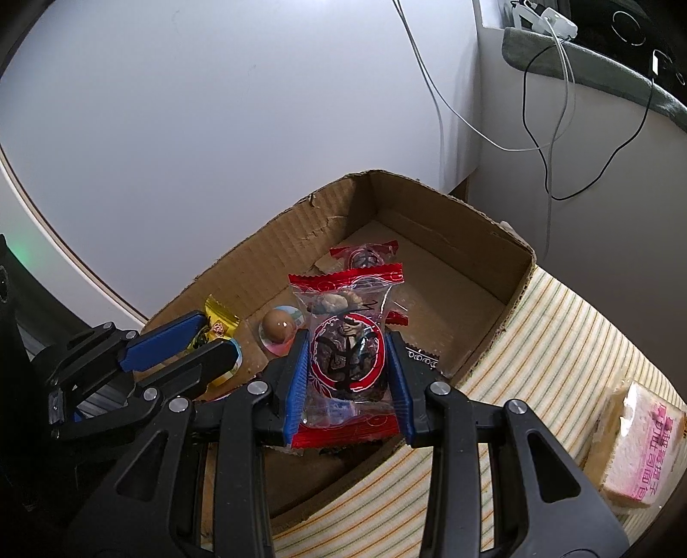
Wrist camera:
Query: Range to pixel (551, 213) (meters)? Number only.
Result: 0.402
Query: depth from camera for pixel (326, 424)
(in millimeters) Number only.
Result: 100
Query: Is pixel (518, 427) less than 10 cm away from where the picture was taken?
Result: Yes.
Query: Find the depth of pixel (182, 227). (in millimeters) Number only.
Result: 193
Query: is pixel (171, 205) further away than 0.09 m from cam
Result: Yes.
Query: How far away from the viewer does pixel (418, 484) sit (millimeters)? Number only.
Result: 119
